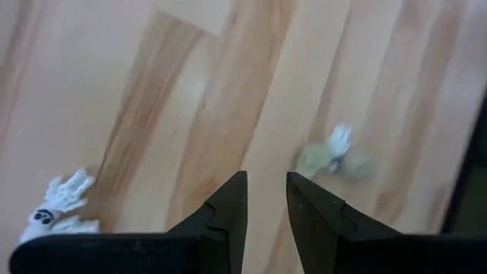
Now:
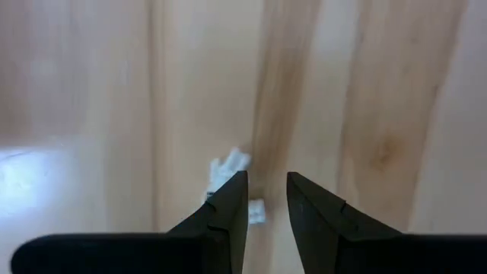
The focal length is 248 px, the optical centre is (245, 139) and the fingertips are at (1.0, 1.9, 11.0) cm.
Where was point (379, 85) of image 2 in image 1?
[209, 142]
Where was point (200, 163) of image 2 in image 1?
[38, 179]
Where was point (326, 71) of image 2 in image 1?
[174, 123]
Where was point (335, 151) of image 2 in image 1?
[171, 184]
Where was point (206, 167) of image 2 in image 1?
[45, 184]
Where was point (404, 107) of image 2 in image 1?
[223, 160]
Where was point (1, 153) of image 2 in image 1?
out of view
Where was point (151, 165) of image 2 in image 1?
out of view
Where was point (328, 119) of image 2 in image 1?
[169, 159]
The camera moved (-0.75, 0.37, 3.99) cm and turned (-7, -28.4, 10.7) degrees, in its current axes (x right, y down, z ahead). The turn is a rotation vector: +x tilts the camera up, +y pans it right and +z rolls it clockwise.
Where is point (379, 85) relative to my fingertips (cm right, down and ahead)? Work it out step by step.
Match in image 1: (209, 142)
Lens distortion: small
With the camera's turn undone = (209, 142) rotated by (7, 28.4, -10.7) degrees = (334, 105)
Parallax in x = 334 - 379 = -45 px
Pixels from centre = 334 - 245 = 89 px
Depth = (focal length * move right - pixels from centre * move ahead) / parallax = (248 * (-0.75) - 89 * 3.99) / (-45) = (-186 - 355.11) / (-45) = -541.11 / (-45) = 12.0 cm
Right of the camera = (x - centre x) * depth / focal length = (379 - 245) * 12.0 / 248 = 6.5 cm
Down from the camera = (y - centre y) * depth / focal length = (85 - 139) * 12.0 / 248 = -2.6 cm
Offset = (right, down, depth) - fingertips = (6.5, -2.6, 12.0) - (1.0, 1.9, 11.0) = (5.5, -4.5, 1.0) cm
If I closed now, would that point be between the fingertips? no
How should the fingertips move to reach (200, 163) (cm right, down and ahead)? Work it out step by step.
Match in image 1: (38, 179)
Lens distortion: small
With the camera's turn undone = (38, 179) rotated by (7, 28.4, -10.7) degrees = (201, 162)
Parallax in x = 201 - 200 = 1 px, too small to triangulate
Depth ~ 13.5 cm
Right of the camera = (x - centre x) * depth / focal length = (200 - 245) * 13.5 / 248 = -2.4 cm
Down from the camera = (y - centre y) * depth / focal length = (163 - 139) * 13.5 / 248 = 1.3 cm
Offset = (right, down, depth) - fingertips = (-2.4, 1.3, 13.5) - (1.0, 1.9, 11.0) = (-3.4, -0.6, 2.5) cm
If I closed now, would that point be between the fingertips? no
